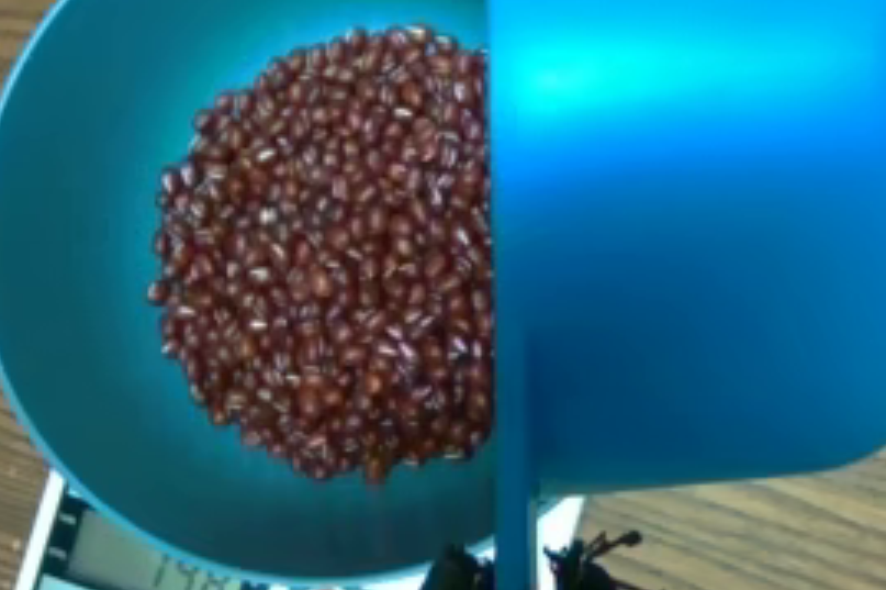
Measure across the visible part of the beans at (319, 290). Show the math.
Actual size ≈ 11.9 cm
Endpoints: (312, 47), (326, 475)
Size in the image = √((326 − 312)² + (475 − 47)²) = 428 px
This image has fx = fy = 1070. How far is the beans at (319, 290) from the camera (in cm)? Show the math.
Depth = focal length × actual size ÷ size in the image = 1070 × 11.9 ÷ 428 = 29.8 cm
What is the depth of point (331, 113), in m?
0.296
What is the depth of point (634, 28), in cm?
8.5
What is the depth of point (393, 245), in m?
0.282
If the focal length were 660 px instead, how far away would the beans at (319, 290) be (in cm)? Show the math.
Depth = focal length × actual size ÷ size in the image = 660 × 11.9 ÷ 428 = 18.4 cm
